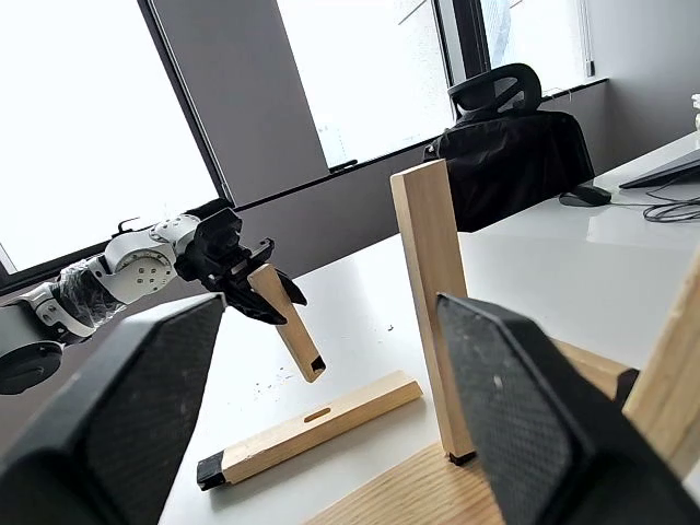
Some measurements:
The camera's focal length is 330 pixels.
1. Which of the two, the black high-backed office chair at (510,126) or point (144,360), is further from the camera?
the black high-backed office chair at (510,126)
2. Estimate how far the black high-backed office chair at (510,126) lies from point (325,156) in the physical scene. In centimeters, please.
roughly 82.3 centimeters
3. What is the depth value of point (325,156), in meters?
roughly 1.487 meters
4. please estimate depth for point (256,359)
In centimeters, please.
roughly 55.0 centimeters
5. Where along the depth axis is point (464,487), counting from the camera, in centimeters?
roughly 23.6 centimeters
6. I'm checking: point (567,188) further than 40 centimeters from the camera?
yes
